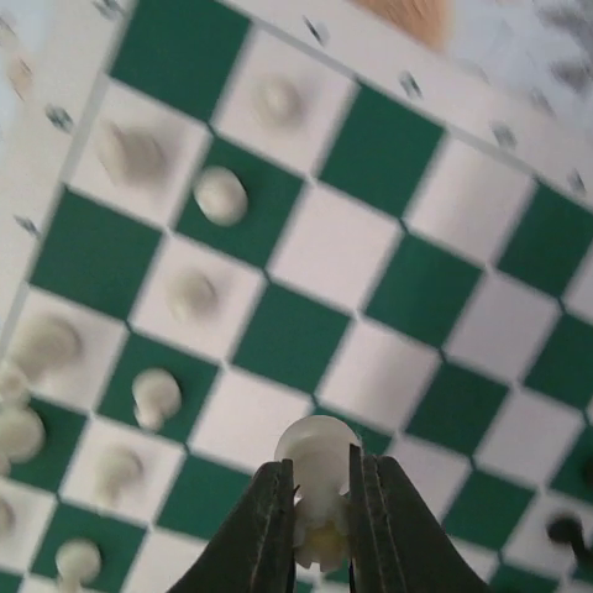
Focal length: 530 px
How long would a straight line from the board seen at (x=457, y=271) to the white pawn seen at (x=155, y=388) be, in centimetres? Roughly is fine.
Approximately 12 cm.
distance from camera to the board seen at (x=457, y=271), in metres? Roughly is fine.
0.20 m from the camera.
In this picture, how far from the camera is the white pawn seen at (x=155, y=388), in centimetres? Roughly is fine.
It's about 19 cm away.
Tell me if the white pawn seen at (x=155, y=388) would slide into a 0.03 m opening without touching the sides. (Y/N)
Y
